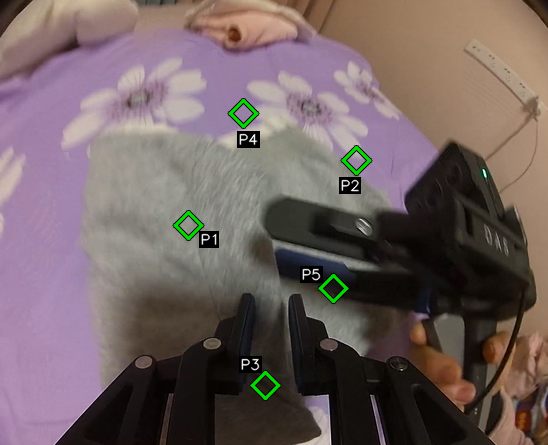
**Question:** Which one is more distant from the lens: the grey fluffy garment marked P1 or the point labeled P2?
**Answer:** the point labeled P2

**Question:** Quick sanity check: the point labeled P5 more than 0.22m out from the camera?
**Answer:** no

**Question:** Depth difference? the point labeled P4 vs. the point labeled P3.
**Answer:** 0.187m

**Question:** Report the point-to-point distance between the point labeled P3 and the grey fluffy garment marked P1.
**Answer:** 0.115m

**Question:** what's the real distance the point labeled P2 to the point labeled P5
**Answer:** 0.231m

